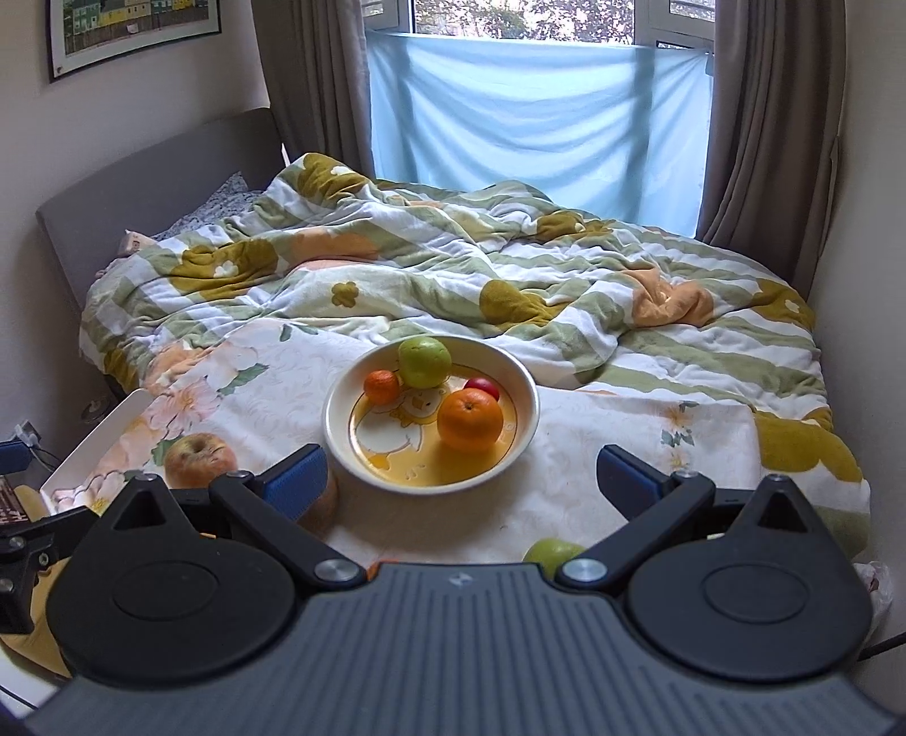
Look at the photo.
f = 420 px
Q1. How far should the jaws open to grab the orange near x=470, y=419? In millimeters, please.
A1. Around 56mm

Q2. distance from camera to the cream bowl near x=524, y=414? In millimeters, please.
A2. Around 381mm

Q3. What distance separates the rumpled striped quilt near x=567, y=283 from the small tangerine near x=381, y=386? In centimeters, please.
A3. Around 63.4cm

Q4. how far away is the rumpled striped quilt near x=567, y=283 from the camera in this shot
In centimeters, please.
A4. Around 91.9cm

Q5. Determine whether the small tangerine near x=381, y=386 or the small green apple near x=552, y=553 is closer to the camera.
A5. The small green apple

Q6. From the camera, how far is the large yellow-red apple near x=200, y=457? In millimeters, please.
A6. Around 299mm

